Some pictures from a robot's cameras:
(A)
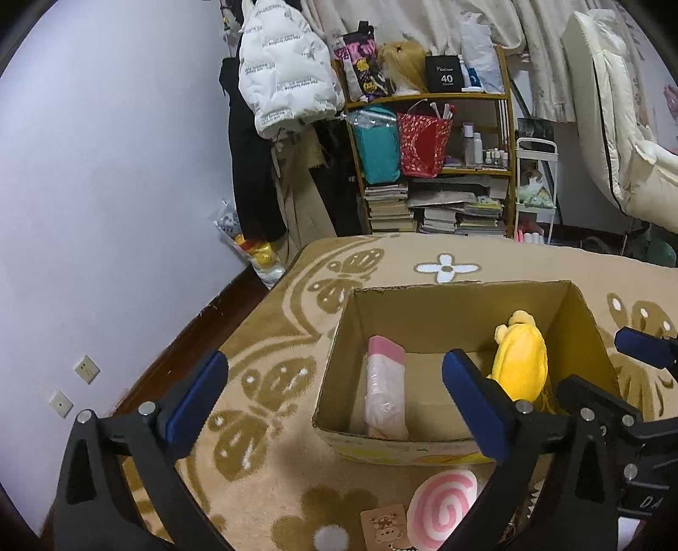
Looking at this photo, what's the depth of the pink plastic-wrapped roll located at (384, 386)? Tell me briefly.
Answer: 237 millimetres.
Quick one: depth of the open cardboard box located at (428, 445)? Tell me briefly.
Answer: Somewhere near 130 millimetres.
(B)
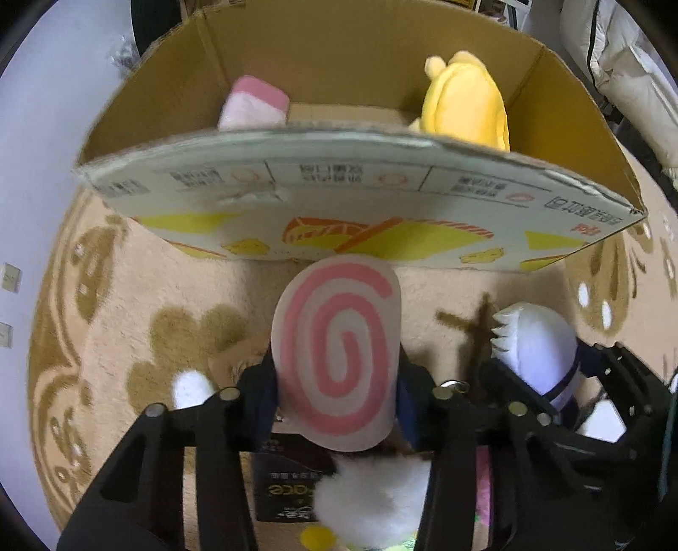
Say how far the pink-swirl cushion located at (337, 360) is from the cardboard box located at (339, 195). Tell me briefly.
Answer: Best guess: 59 millimetres.
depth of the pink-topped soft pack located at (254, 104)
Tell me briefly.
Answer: Around 146 millimetres.
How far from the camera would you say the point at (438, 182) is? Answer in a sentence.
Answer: Its depth is about 64 millimetres.
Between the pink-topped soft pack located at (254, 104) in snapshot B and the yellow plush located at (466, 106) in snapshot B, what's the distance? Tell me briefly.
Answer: 137 millimetres
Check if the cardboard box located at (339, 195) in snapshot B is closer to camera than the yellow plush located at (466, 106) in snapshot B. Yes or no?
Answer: Yes.
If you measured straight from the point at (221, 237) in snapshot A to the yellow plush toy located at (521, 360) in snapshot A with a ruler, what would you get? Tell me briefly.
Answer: Around 1233 millimetres.
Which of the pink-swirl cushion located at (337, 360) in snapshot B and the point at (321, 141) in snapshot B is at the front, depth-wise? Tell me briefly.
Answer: Going with the point at (321, 141) in snapshot B.
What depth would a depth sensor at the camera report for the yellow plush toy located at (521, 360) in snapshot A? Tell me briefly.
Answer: Roughly 191 millimetres from the viewpoint.
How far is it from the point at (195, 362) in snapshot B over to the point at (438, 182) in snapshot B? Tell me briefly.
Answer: Straight line: 159 millimetres.
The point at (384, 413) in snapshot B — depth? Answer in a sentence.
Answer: The camera is 88 millimetres from the point at (384, 413) in snapshot B.
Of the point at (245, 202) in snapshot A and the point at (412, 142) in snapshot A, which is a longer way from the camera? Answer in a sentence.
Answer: The point at (245, 202) in snapshot A is deeper.
